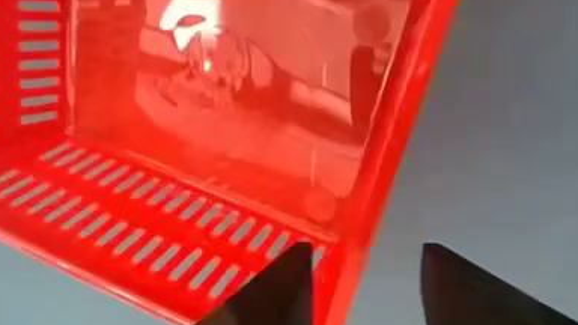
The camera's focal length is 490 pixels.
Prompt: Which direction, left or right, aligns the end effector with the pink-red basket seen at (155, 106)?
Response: In the photo, the pink-red basket seen at (155, 106) is found to the left of the gripper.

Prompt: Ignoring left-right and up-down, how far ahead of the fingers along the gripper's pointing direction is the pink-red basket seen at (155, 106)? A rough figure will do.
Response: To be level with the pink-red basket seen at (155, 106), the gripper must still advance 9 centimetres.

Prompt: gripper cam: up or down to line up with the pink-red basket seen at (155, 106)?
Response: In the wrist camera frame, the gripper points at the pink-red basket seen at (155, 106) by going up.

